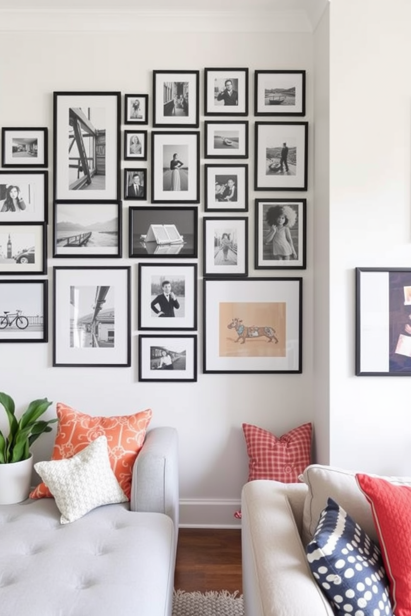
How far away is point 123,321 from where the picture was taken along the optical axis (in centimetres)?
249

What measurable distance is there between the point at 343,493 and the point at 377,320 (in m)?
1.05

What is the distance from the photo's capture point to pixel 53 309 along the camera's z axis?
2.49 m

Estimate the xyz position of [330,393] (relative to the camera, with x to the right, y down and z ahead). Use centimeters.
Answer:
(63, 43, 220)

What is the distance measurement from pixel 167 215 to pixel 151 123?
0.53 meters

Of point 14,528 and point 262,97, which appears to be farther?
point 262,97

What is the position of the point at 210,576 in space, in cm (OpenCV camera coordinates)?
(2, 126, 205)

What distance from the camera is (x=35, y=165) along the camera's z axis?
249cm

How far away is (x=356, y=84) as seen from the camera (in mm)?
2184

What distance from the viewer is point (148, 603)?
129cm

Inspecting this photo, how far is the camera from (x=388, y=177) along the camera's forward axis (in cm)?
219

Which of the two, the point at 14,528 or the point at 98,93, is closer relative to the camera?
the point at 14,528

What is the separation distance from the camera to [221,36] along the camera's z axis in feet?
8.14

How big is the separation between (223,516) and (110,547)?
3.61ft

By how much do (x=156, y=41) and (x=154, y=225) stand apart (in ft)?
3.41

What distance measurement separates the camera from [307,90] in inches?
97.7

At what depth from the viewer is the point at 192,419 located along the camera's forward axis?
2510 millimetres

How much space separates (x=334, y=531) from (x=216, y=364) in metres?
1.37

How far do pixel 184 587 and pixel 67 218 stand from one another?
6.42 feet

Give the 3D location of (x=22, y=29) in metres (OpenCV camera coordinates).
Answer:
(-1.03, -1.57, 2.47)
